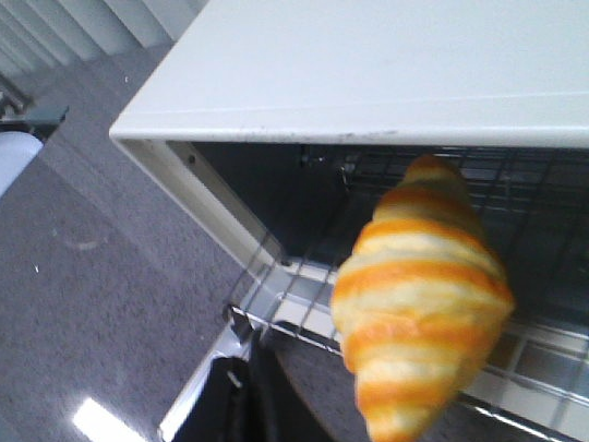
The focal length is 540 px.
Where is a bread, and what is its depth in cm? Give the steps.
Location: (422, 300)
Edge pixels: (344, 263), (488, 353)
Span in pixels = sqrt((488 - 344)**2 + (353 - 263)**2) = 170 px
Physical span ~ 7.4 cm
Depth = focal length * physical span / span in pixels = 540 * 7.4 / 170 = 23.5 cm
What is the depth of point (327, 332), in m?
0.34
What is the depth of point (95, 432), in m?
0.46
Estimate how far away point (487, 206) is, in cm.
35.0
